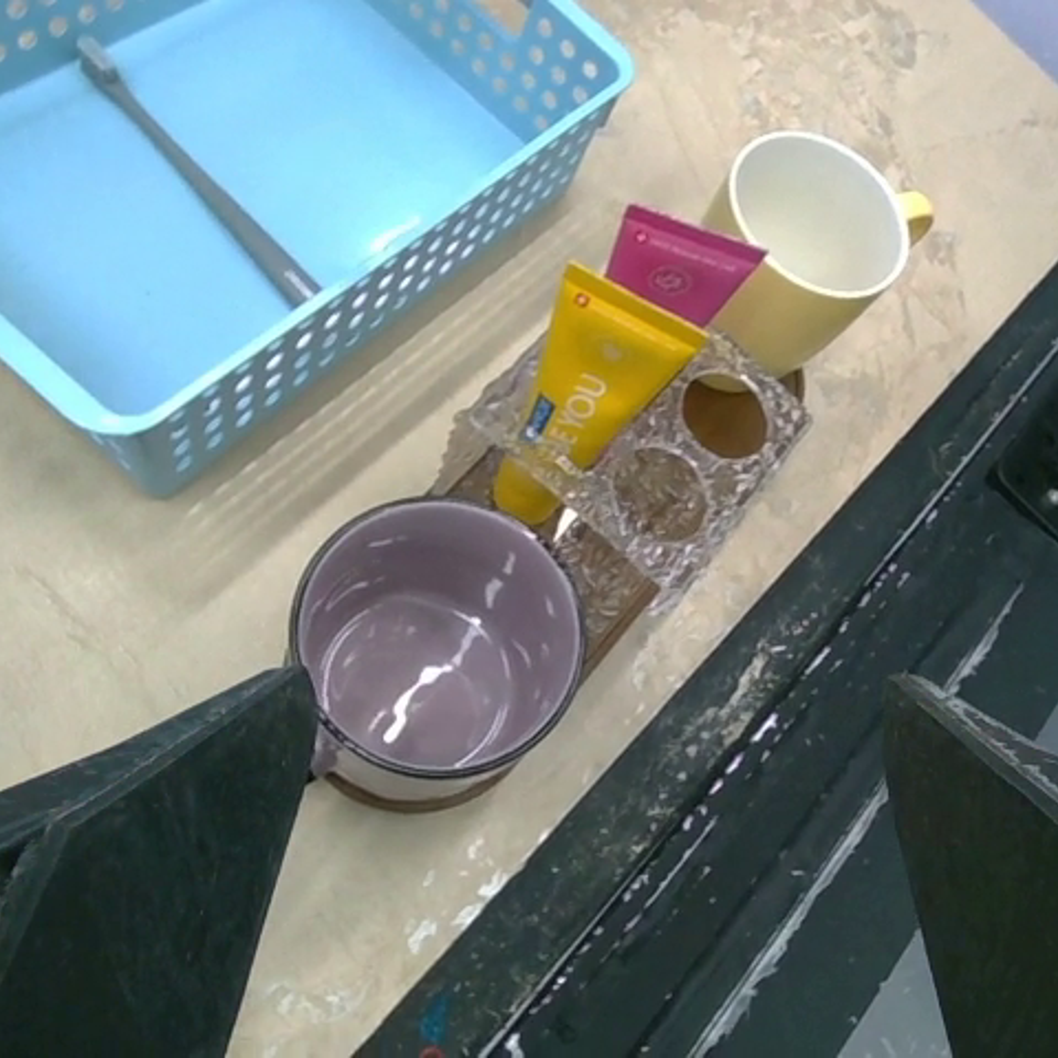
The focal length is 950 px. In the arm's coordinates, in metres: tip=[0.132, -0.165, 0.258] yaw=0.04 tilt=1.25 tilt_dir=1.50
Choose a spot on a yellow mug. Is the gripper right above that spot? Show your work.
Yellow mug: at (807, 203)
Where the gripper would land: (419, 833)
Gap right in the image ≈ 0.135 m
Gap up in the image ≈ 0.262 m
Image right, in the arm's axes = (cos(yaw), sin(yaw)) = (cos(0.04), sin(0.04)) = (0.999, 0.040)
Image up, in the arm's axes = (-sin(yaw), cos(yaw)) = (-0.040, 0.999)
Move = gap right × image right + gap up × image up = 0.135 × (0.999, 0.040) + 0.262 × (-0.040, 0.999) = (0.124, 0.267) m
Target = tip + move = (0.132, -0.165) + (0.124, 0.267) = (0.256, 0.102) m
Distance to move = √(0.124² + 0.267²) = 0.294 m
Lined up (within 0.02 m)? 0.294 ≥ 0.02, so no
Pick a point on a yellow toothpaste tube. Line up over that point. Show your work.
Yellow toothpaste tube: at (620, 347)
Where the gripper would land: (419, 833)
Gap right in the image ≈ 0.031 m
Gap up in the image ≈ 0.129 m
Image right, in the arm's axes = (cos(yaw), sin(yaw)) = (cos(0.04), sin(0.04)) = (0.999, 0.040)
Image up, in the arm's axes = (-sin(yaw), cos(yaw)) = (-0.040, 0.999)
Move = gap right × image right + gap up × image up = 0.031 × (0.999, 0.040) + 0.129 × (-0.040, 0.999) = (0.026, 0.130) m
Target = tip + move = (0.132, -0.165) + (0.026, 0.130) = (0.158, -0.035) m
Distance to move = √(0.026² + 0.130²) = 0.133 m
Lined up before moving (within 0.02 m)? 0.133 ≥ 0.02, so no
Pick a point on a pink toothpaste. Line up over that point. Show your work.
Pink toothpaste: at (686, 265)
Where the gripper would land: (419, 833)
Gap right in the image ≈ 0.051 m
Gap up in the image ≈ 0.160 m
Image right, in the arm's axes = (cos(yaw), sin(yaw)) = (cos(0.04), sin(0.04)) = (0.999, 0.040)
Image up, in the arm's axes = (-sin(yaw), cos(yaw)) = (-0.040, 0.999)
Move = gap right × image right + gap up × image up = 0.051 × (0.999, 0.040) + 0.160 × (-0.040, 0.999) = (0.045, 0.162) m
Target = tip + move = (0.132, -0.165) + (0.045, 0.162) = (0.177, -0.003) m
Distance to move = √(0.045² + 0.162²) = 0.168 m
Lined up before moving (within 0.02 m)? 0.168 ≥ 0.02, so no
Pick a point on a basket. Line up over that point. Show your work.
Basket: at (386, 120)
Where the gripper would land: (419, 833)
Gap right in the image ≈ -0.049 m
Gap up in the image ≈ 0.348 m
Image right, in the arm's axes = (cos(yaw), sin(yaw)) = (cos(0.04), sin(0.04)) = (0.999, 0.040)
Image up, in the arm's axes = (-sin(yaw), cos(yaw)) = (-0.040, 0.999)
Move = gap right × image right + gap up × image up = -0.049 × (0.999, 0.040) + 0.348 × (-0.040, 0.999) = (-0.063, 0.346) m
Target = tip + move = (0.132, -0.165) + (-0.063, 0.346) = (0.069, 0.181) m
Distance to move = √((-0.063)² + 0.346²) = 0.352 m
Lined up before moving (within 0.02 m)? 0.352 ≥ 0.02, so no
